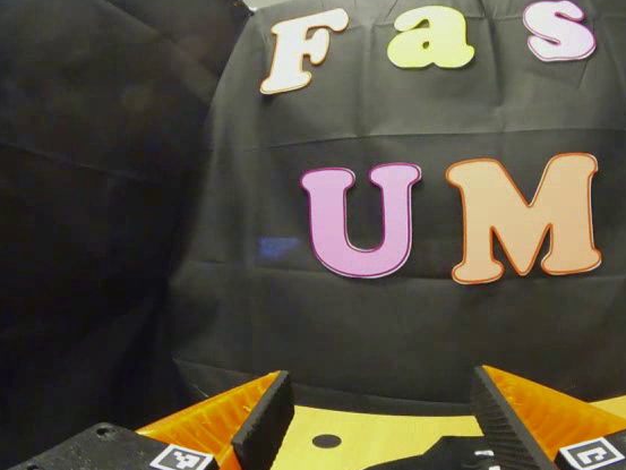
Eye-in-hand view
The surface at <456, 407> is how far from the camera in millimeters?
Its depth is about 655 millimeters.

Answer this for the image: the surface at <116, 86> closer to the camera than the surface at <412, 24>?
Yep

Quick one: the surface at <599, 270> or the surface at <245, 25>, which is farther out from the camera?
The surface at <245, 25>, by depth.

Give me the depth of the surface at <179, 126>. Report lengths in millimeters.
Roughly 839 millimeters from the viewpoint.

